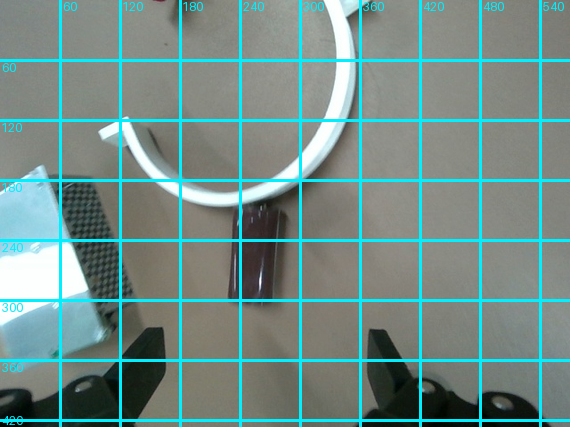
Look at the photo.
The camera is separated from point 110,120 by 266 millimeters.
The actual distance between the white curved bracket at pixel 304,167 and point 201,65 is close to 110 millimeters.
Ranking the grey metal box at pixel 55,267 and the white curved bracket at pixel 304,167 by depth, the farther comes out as the grey metal box.
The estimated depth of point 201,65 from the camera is 240 millimeters.
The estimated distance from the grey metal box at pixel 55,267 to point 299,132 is 196 millimeters.
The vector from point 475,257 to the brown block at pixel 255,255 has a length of 130 millimeters.
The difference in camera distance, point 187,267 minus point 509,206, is 63 millimeters.
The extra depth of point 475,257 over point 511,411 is 106 millimeters.
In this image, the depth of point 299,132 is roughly 223 millimeters.
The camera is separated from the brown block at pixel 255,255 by 219 millimeters.
